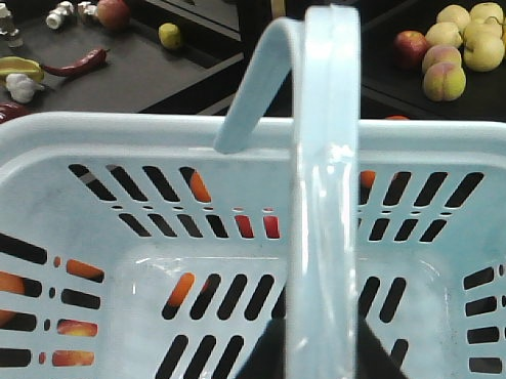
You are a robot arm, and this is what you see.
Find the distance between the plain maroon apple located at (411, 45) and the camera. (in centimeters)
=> 105.2 centimeters
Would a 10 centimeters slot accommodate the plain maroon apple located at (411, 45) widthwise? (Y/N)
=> Y
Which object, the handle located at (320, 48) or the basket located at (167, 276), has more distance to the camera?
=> the basket
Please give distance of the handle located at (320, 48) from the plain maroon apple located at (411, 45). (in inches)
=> 40.2 inches
